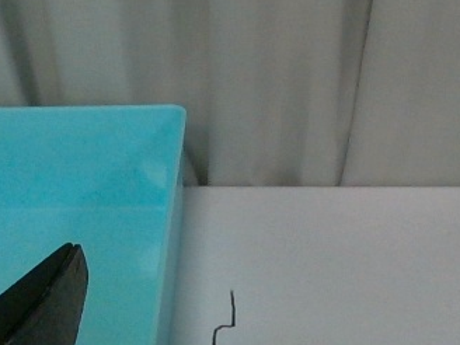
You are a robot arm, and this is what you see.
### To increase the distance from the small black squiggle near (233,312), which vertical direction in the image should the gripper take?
Up

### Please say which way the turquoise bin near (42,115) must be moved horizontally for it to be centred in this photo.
Right

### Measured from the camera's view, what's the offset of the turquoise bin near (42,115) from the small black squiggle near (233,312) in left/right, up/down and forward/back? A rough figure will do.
155 millimetres left / 145 millimetres up / 41 millimetres forward

